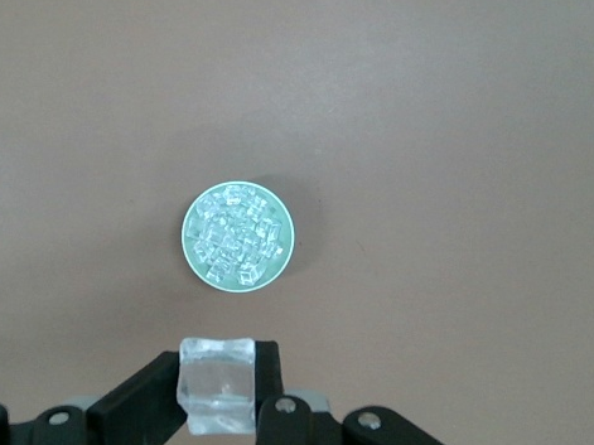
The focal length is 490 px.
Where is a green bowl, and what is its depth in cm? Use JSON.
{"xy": [276, 264], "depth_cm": 59.5}
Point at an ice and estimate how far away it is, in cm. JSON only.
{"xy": [217, 369], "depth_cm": 13.6}
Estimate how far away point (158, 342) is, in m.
0.649
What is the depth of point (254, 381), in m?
0.134
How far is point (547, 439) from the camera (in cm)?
64.8
